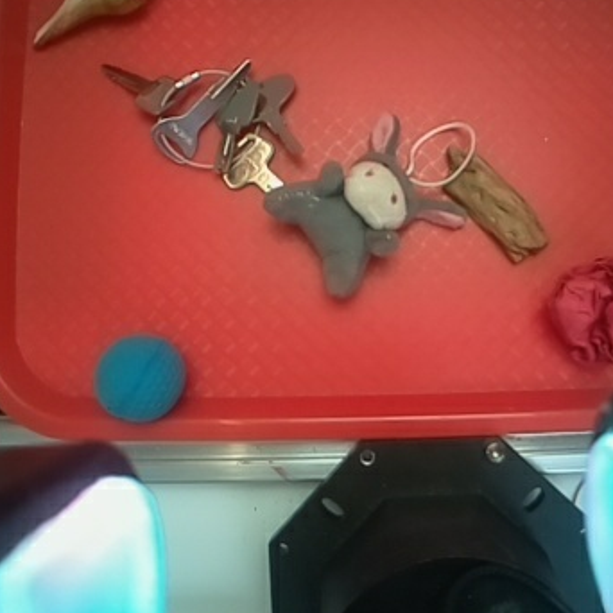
Tell me if the blue ball would slide into a 0.02 m opening without touching the sides. True or false? false
How far away from the viewer does the red tray sit in meters? A rough figure will do. 0.31 m
